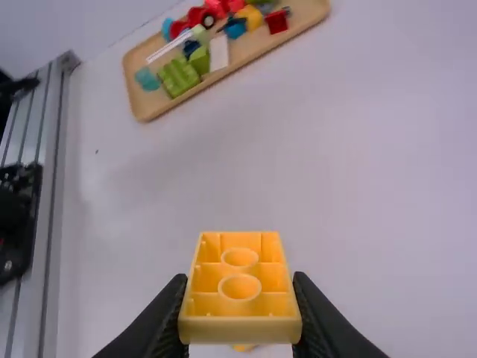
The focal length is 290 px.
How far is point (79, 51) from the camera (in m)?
0.739
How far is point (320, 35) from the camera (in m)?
0.455
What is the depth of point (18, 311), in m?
0.335
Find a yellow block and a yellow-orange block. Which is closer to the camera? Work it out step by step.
Yellow block: pixel (250, 13), depth ≈ 52.2 cm
Yellow-orange block: pixel (239, 301), depth ≈ 8.0 cm
Depths: 8.0 < 52.2
Answer: yellow-orange block
